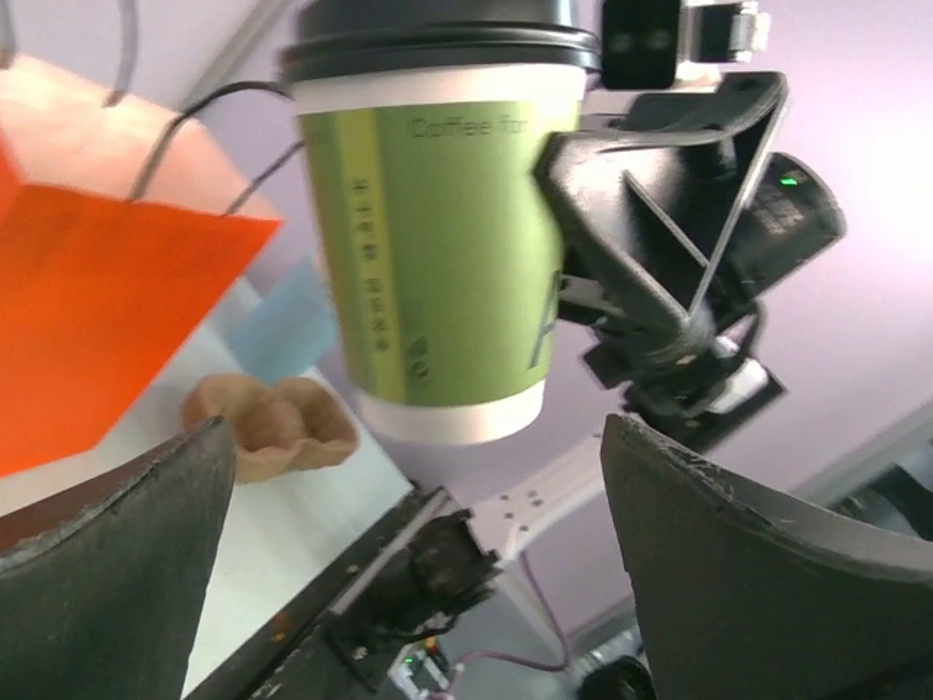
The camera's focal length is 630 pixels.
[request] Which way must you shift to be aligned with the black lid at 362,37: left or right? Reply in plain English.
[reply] In the photo, the black lid is found to the left of the gripper.
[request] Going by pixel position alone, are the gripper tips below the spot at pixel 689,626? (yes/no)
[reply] No.
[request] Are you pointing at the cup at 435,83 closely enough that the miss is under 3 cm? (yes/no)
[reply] no
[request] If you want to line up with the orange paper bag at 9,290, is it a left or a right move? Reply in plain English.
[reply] Compared with the jaws, the orange paper bag is off to the left.
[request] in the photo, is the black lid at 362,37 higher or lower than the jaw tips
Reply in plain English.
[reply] In the photo, the black lid at 362,37 appears higher than the jaw tips.
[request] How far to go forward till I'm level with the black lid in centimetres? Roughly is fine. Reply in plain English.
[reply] The axial distance from the jaws to the black lid is 7 cm.
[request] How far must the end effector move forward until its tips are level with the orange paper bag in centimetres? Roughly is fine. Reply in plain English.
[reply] Along the gripper's pointing direction, the orange paper bag lies ahead of the fingertips by 14 cm.
